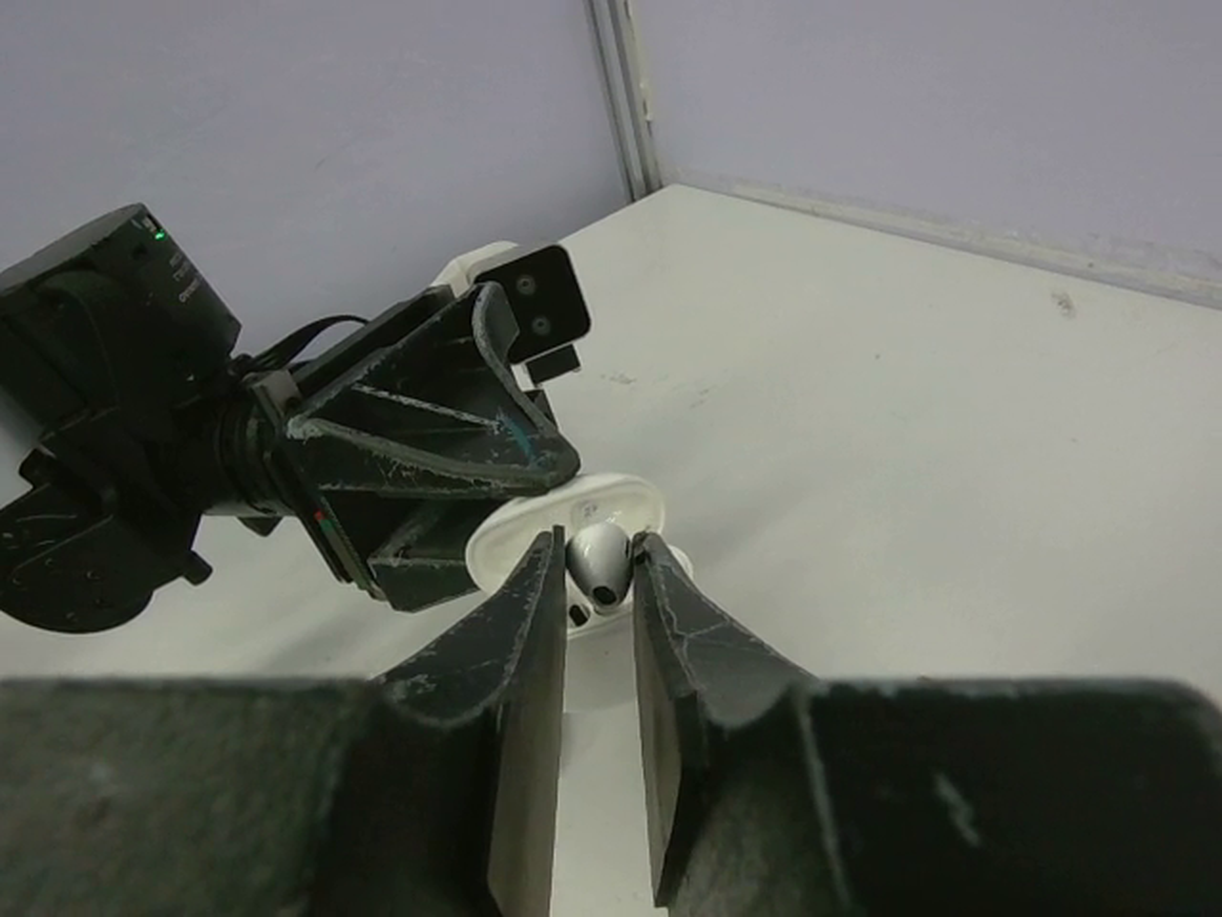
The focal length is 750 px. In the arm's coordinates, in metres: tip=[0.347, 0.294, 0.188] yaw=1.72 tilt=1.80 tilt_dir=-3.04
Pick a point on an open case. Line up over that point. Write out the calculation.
Open case: at (512, 537)
Where the gripper would land: (710, 911)
Error right in the image: about -0.024 m
Error up in the image: about 0.018 m
Image right, in the arm's axes = (cos(yaw), sin(yaw)) = (cos(1.72), sin(1.72)) = (-0.149, 0.989)
Image up, in the arm's axes = (-sin(yaw), cos(yaw)) = (-0.989, -0.149)
Move = error right * image right + error up * image up = -0.024 * (-0.149, 0.989) + 0.018 * (-0.989, -0.149) = (-0.014, -0.026) m
Goal = tip + move = (0.347, 0.294) + (-0.014, -0.026) = (0.333, 0.268) m
Distance to move = sqrt((-0.014)^2 + (-0.026)^2) = 0.030 m
Lined up to begin with (within 0.02 m)? 0.030 >= 0.02, so no
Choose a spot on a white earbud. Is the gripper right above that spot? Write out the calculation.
White earbud: at (600, 560)
Where the gripper would land: (710, 911)
Error right in the image: about 0.001 m
Error up in the image: about -0.008 m, after correcting for the viewing angle (in raw pixels, the point is above the landing spot)
Image right, in the arm's axes = (cos(yaw), sin(yaw)) = (cos(1.72), sin(1.72)) = (-0.149, 0.989)
Image up, in the arm's axes = (-sin(yaw), cos(yaw)) = (-0.989, -0.149)
Move = error right * image right + error up * image up = 0.001 * (-0.149, 0.989) + (-0.008) * (-0.989, -0.149) = (0.008, 0.002) m
Goal = tip + move = (0.347, 0.294) + (0.008, 0.002) = (0.355, 0.296) m
Distance to move = sqrt(0.008^2 + 0.002^2) = 0.008 m
Lined up (within 0.02 m)? 0.008 < 0.02, so yes
